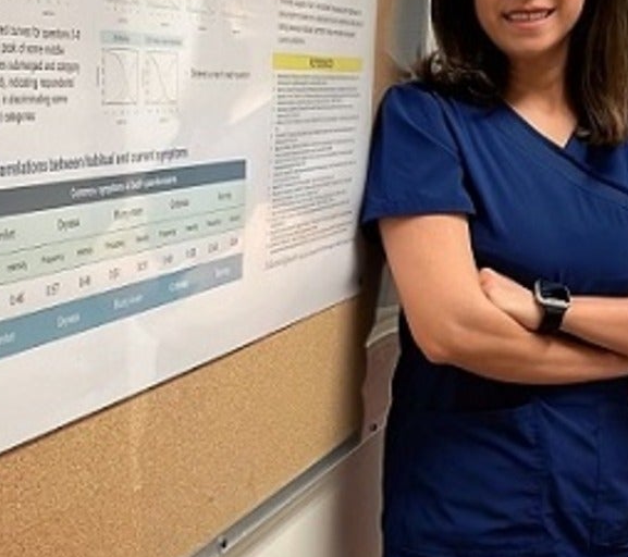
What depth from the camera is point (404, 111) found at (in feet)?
4.83

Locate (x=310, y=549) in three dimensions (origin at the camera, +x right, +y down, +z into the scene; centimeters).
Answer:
(0, 35, 148)

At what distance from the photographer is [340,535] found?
5.24ft

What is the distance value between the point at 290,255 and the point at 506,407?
0.38 m

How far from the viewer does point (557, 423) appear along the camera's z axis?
148cm

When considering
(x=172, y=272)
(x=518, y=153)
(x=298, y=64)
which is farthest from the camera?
(x=518, y=153)

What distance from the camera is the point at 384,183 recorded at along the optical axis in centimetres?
145

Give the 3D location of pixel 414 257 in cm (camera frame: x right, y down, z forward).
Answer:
(12, -3, 140)

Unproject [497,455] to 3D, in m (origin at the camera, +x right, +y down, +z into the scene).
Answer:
(0.23, 0.22, 1.46)

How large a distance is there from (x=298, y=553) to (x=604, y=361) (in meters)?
0.46

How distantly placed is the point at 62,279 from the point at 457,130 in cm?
72

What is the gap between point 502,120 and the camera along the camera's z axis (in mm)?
1498

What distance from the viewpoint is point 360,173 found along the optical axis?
1479mm

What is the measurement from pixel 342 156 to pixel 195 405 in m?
0.43

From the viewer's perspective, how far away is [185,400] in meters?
1.09

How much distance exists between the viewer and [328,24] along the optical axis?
51.8 inches

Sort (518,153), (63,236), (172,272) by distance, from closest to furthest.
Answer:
1. (63,236)
2. (172,272)
3. (518,153)

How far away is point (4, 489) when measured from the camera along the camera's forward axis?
0.84 m

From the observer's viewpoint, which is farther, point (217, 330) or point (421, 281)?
point (421, 281)

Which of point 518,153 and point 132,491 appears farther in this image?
point 518,153

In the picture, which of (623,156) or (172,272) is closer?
(172,272)

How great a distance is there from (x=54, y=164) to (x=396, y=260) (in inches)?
25.9

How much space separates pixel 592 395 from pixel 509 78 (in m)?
0.45
